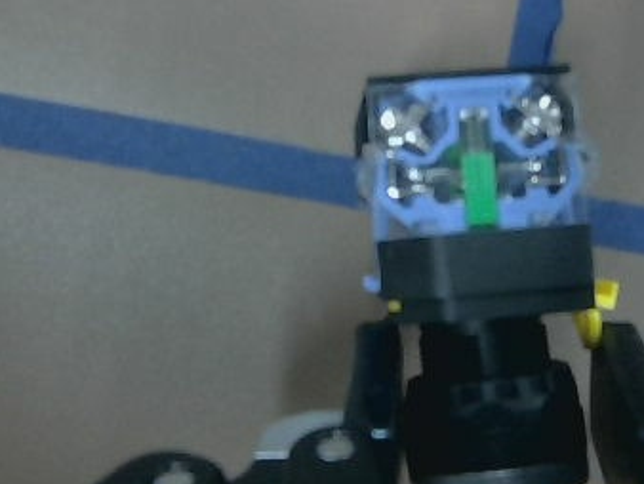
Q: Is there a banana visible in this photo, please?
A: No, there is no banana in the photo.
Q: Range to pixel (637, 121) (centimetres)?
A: Its depth is about 16.5 cm.
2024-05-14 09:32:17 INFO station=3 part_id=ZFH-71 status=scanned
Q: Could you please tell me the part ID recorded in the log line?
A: The part ID recorded in the log line is ZFH-71.
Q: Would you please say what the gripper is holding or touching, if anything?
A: The gripper's black fingers are around a black component with a clear and light-blue housing that has a green piece in the middle.
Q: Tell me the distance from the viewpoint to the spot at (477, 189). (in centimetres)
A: The depth is 13.2 cm.
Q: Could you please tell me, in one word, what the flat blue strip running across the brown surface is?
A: Tape
